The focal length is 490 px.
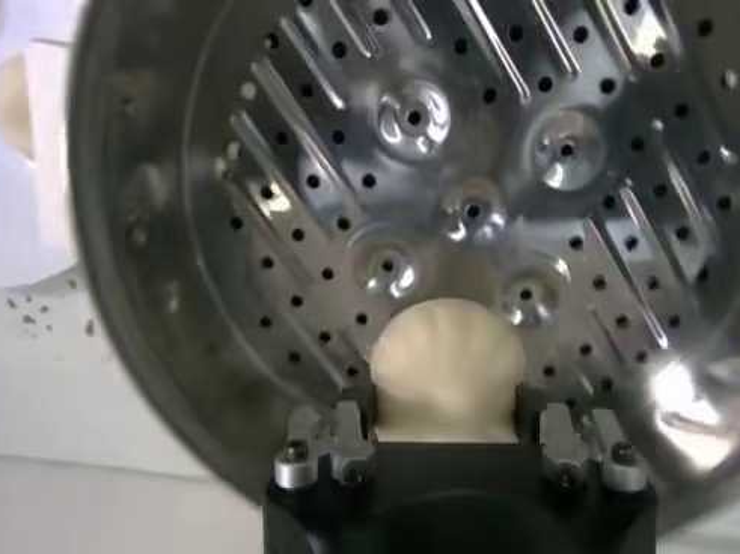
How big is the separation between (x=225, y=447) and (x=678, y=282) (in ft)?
0.74

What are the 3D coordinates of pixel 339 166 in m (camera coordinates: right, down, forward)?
(-0.014, -0.053, 0.241)

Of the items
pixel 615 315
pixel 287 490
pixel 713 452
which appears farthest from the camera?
pixel 615 315

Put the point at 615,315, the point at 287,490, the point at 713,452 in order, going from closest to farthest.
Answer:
the point at 287,490
the point at 713,452
the point at 615,315

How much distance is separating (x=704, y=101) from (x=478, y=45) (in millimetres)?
104

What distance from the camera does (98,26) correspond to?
0.542 ft

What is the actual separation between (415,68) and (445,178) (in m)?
0.05

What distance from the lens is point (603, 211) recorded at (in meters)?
0.23

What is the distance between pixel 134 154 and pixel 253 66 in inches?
2.64

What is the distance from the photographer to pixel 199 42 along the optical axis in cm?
22.2

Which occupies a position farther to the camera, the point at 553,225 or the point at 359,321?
the point at 359,321

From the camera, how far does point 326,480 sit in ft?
0.47

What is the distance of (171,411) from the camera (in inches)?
8.01

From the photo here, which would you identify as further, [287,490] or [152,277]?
[152,277]

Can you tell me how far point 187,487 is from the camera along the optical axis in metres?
0.49

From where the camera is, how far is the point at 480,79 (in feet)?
0.71

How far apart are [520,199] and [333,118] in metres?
0.10

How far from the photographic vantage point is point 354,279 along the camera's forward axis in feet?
0.84

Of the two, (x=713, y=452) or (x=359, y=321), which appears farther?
(x=359, y=321)

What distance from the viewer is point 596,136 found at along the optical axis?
8.54 inches

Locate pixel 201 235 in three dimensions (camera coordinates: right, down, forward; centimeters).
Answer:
(-8.2, -2.0, 25.3)

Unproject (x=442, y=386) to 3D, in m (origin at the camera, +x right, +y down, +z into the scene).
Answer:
(0.033, 0.050, 0.222)

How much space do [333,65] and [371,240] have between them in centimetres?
8.3
